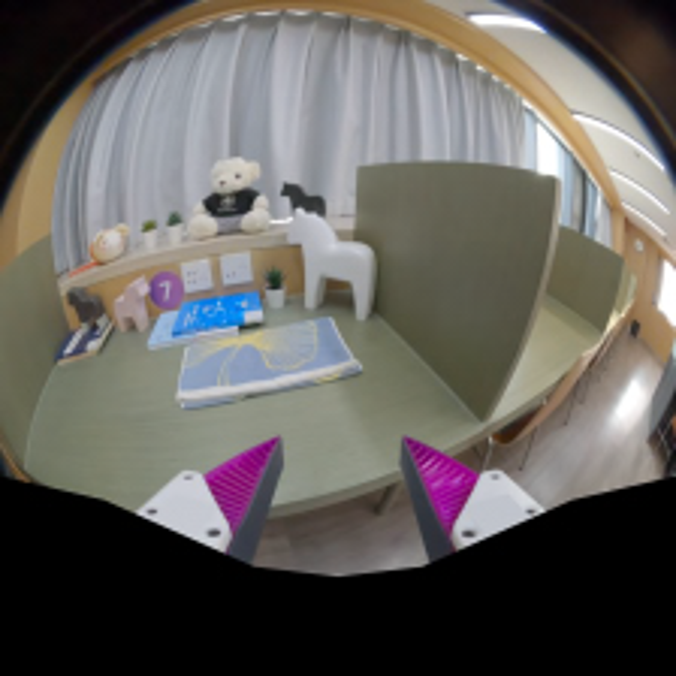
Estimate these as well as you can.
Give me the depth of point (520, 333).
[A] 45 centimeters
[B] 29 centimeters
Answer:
[B] 29 centimeters
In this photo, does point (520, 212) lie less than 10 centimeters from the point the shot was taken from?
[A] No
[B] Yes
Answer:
[A] No
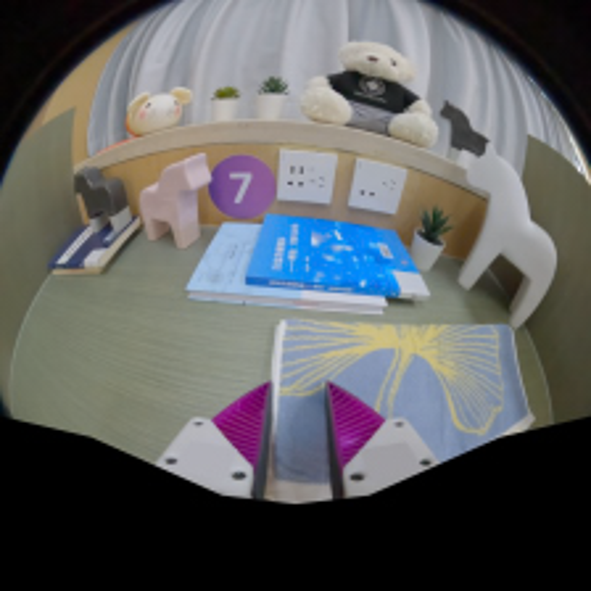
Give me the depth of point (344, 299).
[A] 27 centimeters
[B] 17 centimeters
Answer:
[A] 27 centimeters
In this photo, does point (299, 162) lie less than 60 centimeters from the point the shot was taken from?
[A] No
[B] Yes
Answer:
[B] Yes
